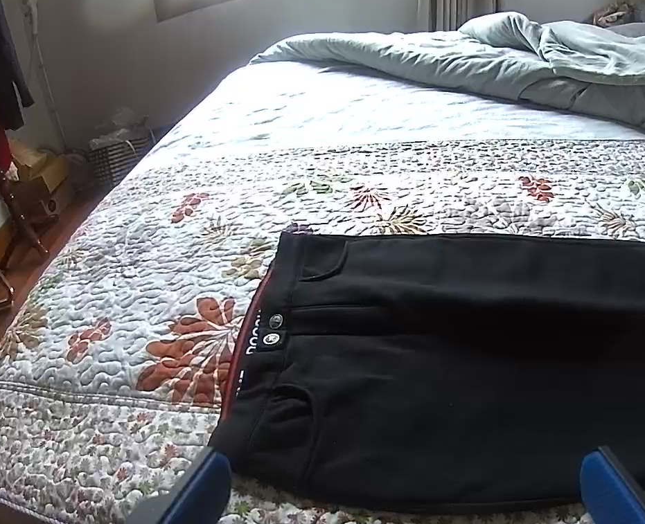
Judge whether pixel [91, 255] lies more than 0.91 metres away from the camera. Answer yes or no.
no
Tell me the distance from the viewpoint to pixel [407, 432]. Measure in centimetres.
33.4
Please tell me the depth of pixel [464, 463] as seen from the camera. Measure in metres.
0.304
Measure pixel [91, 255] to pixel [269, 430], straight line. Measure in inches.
21.5
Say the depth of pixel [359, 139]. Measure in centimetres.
92.1
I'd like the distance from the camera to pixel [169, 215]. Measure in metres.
0.746
